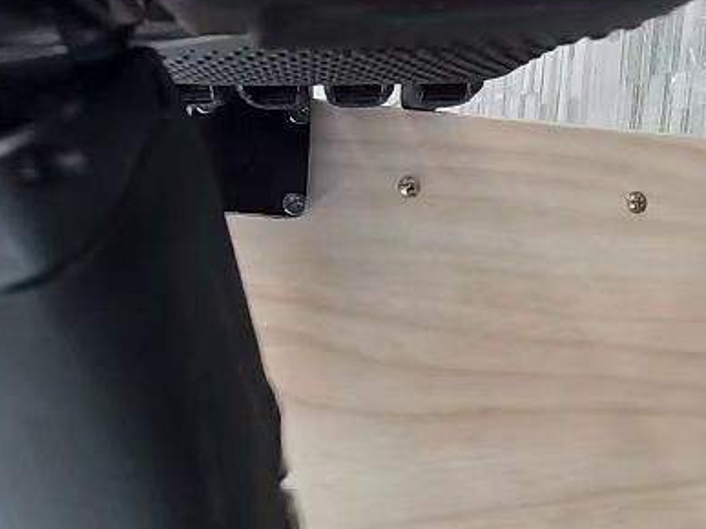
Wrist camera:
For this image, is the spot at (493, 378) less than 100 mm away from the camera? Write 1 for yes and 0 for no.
0
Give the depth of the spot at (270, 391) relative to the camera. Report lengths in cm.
~8.6 cm
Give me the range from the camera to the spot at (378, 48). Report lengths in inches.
~2.5 in
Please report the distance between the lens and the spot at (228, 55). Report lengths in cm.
~6.6 cm
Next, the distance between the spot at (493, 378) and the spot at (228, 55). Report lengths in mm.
~189 mm
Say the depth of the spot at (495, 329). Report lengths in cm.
~22.4 cm
